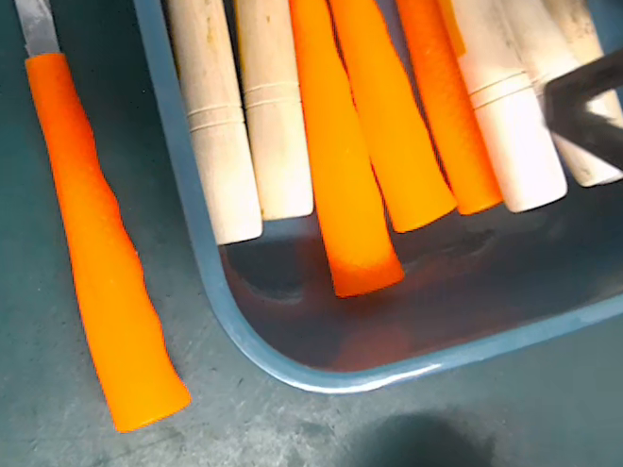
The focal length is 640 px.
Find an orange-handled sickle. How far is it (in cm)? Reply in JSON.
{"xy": [143, 389], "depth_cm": 25.2}
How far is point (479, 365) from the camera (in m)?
0.306
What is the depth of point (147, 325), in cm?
25.7
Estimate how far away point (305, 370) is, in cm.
21.1
